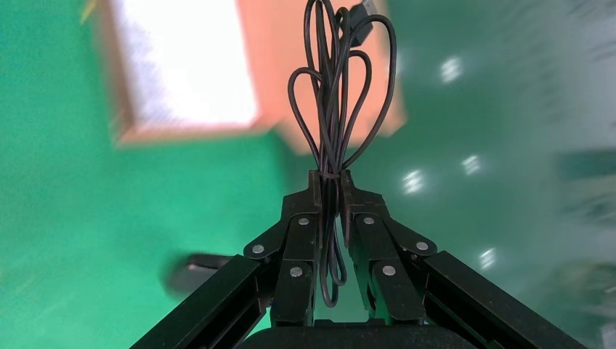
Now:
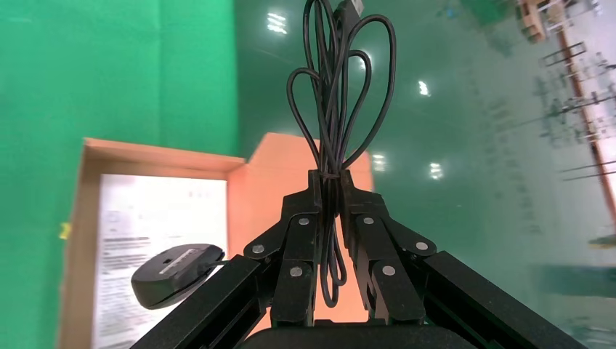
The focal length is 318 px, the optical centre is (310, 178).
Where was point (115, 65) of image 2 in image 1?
out of view
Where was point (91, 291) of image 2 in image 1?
[128, 69]
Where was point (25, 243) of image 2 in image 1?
[59, 22]
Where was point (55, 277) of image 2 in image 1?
[94, 55]
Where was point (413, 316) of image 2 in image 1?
on the gripper
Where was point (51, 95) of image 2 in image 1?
out of view
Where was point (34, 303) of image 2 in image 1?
[83, 74]
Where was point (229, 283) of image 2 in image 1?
on the gripper
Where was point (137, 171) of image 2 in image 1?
out of view
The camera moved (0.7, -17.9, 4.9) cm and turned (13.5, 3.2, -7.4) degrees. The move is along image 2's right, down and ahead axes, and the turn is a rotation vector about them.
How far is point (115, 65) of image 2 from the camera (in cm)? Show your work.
Match in image 1: out of view, so can't triangulate
Depth ≈ 38.3 cm
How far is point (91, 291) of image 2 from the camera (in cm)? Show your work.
Match in image 1: (128, 69)
Lens distortion: small
With the camera's turn undone = (128, 69) rotated by (-13.5, -3.2, 7.4) degrees = (126, 123)
Shift in y = 123 − 291 = -168 px
Pixels from centre = 123 − 178 = -55 px
Depth = (focal length × move down − pixels from centre × move ahead) ÷ shift = (318 × (-17.9) − (-55) × 4.9) ÷ (-168) = (-5692.2 − (-269.5)) ÷ (-168) = -5422.7 ÷ (-168) = 32.3 cm
